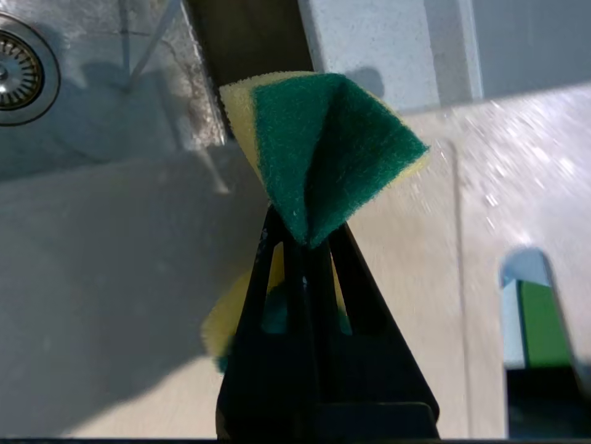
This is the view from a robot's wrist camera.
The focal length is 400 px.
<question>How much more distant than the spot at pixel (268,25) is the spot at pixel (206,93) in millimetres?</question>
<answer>It's 141 mm farther away.</answer>
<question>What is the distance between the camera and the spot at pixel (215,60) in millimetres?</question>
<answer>Estimated at 527 mm.</answer>
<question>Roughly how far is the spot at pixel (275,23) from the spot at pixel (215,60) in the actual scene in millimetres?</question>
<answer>Close to 132 mm.</answer>
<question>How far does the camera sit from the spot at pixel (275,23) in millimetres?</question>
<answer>425 mm.</answer>
